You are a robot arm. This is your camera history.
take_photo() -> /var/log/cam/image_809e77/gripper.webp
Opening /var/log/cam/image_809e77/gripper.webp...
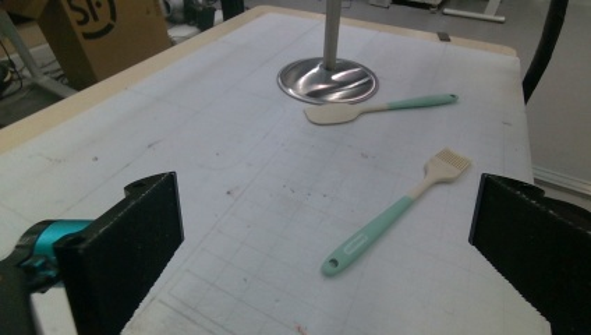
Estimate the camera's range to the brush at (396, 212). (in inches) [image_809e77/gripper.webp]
~10.4 inches
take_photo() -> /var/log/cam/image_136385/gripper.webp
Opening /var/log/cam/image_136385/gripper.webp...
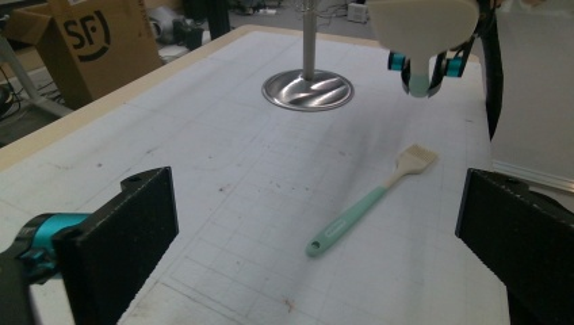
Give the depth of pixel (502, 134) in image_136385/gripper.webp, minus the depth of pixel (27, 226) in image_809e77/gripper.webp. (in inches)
46.6 inches
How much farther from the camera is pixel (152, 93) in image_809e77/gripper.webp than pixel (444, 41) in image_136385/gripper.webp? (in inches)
7.8 inches
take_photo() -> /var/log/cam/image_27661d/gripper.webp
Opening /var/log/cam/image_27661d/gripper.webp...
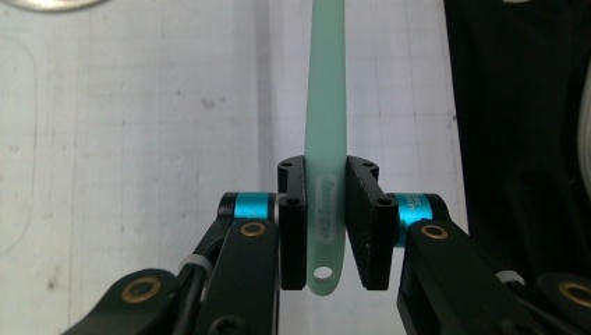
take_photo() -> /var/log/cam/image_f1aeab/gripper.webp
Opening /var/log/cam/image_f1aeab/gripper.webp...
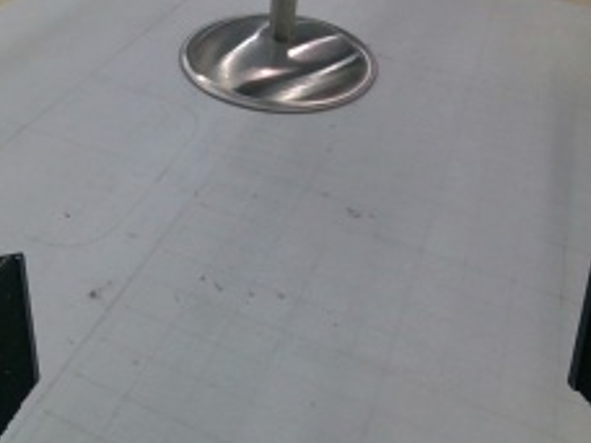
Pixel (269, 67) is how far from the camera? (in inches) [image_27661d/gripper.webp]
~7.9 inches
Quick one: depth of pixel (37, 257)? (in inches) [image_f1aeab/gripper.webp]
~10.6 inches
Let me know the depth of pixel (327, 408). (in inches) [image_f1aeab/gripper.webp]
~9.1 inches
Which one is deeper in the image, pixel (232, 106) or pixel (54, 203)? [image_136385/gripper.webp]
pixel (232, 106)
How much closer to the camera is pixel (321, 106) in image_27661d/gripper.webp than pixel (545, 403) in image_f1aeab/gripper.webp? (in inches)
5.9 inches
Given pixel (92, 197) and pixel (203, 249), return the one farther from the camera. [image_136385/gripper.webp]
pixel (92, 197)
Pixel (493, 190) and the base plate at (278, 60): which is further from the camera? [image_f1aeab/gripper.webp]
the base plate at (278, 60)
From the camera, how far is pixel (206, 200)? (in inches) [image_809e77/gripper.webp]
~10.8 inches
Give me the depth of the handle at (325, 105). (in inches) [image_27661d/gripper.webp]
~3.8 inches
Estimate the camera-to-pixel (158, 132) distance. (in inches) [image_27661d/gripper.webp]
~7.6 inches
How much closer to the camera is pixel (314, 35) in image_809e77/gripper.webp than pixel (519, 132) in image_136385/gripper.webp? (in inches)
34.5 inches
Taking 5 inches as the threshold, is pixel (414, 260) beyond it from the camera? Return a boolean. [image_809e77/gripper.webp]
true
